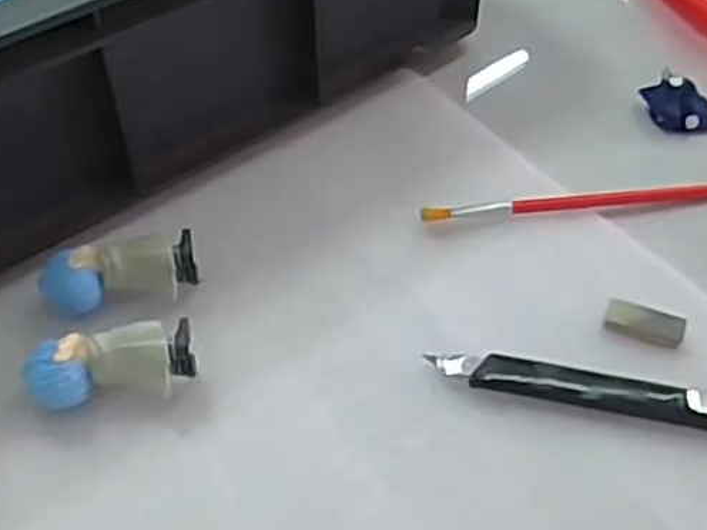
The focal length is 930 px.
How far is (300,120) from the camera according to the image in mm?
467

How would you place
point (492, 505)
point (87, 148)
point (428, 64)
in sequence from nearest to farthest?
point (492, 505), point (87, 148), point (428, 64)

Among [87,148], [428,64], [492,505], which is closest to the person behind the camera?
[492,505]

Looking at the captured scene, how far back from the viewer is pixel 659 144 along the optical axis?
0.487 m

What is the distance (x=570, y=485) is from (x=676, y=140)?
221 mm

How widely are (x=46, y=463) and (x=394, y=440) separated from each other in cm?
13.2

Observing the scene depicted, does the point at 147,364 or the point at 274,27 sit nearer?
the point at 147,364

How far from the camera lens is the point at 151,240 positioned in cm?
39.0

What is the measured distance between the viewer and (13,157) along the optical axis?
389mm

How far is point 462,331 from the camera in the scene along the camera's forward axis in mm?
396

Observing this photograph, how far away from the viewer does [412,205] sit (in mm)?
439

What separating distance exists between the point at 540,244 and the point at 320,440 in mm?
140

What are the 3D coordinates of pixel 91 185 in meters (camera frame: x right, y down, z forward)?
(-0.117, -0.036, 0.421)

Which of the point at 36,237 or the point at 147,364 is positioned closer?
the point at 147,364

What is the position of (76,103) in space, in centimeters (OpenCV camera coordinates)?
(-11.3, -6.6, 38.3)

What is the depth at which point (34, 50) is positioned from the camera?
0.354 m

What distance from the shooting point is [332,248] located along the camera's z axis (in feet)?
1.387

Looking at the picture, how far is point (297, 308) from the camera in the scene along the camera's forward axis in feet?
1.330

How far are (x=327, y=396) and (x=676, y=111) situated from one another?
9.84 inches

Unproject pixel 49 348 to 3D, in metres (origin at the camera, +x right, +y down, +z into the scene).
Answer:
(-0.115, 0.031, 0.363)

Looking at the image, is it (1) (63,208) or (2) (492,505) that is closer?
(2) (492,505)

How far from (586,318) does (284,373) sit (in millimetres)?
132

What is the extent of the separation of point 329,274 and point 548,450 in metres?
0.122
